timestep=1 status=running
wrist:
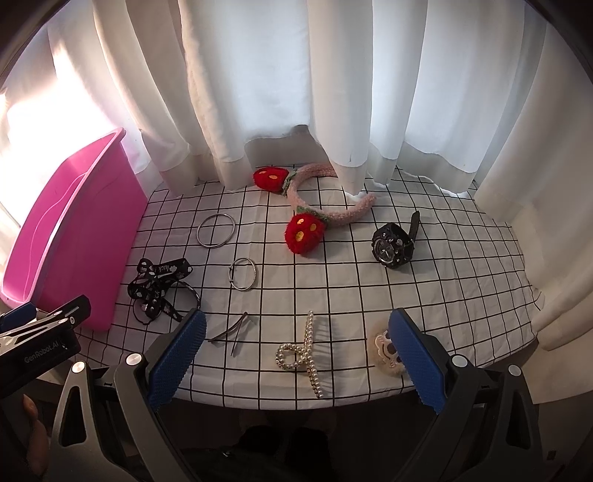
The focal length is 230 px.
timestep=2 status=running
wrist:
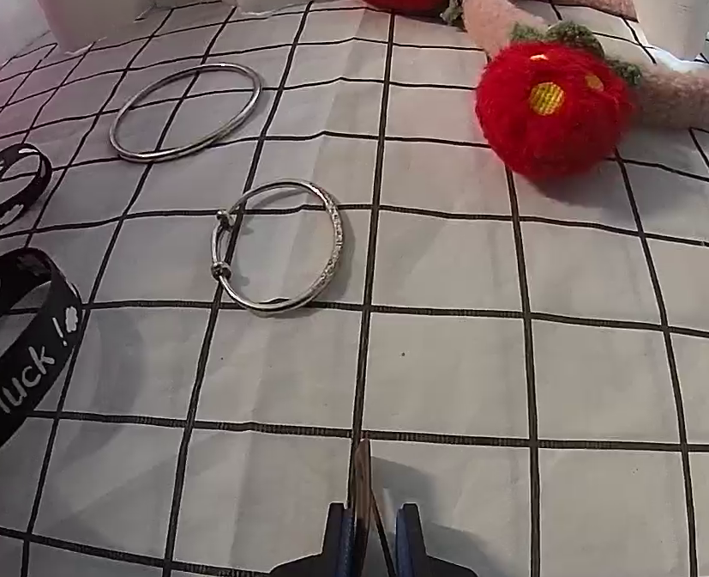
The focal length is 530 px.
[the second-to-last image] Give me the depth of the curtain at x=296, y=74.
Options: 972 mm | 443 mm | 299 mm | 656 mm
299 mm

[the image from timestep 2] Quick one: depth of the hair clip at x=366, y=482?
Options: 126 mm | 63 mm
126 mm

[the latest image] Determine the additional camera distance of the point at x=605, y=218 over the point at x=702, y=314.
24 mm

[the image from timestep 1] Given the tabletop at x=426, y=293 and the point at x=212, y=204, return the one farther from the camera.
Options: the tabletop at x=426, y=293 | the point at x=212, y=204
the point at x=212, y=204

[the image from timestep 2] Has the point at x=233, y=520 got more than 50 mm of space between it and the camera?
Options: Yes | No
Yes

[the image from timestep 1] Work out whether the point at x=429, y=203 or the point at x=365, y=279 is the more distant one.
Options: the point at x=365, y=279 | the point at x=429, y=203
the point at x=429, y=203

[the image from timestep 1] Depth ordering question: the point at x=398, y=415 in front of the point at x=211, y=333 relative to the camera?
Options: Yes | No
No

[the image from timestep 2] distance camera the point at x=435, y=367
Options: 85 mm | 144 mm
144 mm

